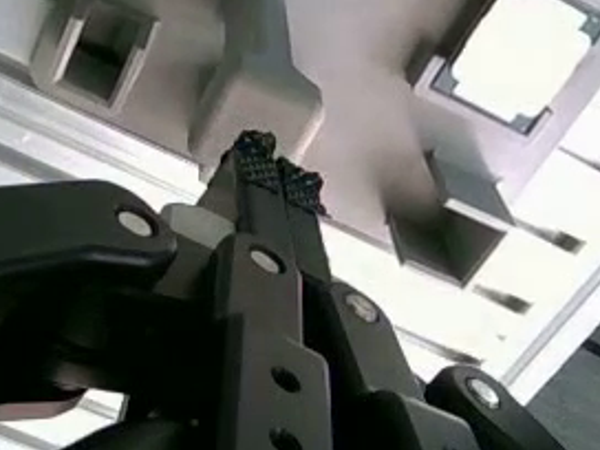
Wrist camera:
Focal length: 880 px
Along the viewing direction, how far away is the spot at x=131, y=47?
(A) 1471 mm (B) 323 mm (C) 690 mm
-> (B)
Compute the depth of the spot at x=484, y=261 in camera coordinates.
(A) 241 mm (B) 155 mm (C) 375 mm
-> (C)
Where along the depth axis is the spot at x=598, y=190, counting from the camera?
(A) 767 mm (B) 224 mm (C) 1421 mm (D) 414 mm
-> (D)
Is the spot at x=561, y=199 or the spot at x=67, y=369 the nearer one?
(A) the spot at x=561, y=199 (B) the spot at x=67, y=369
-> (B)
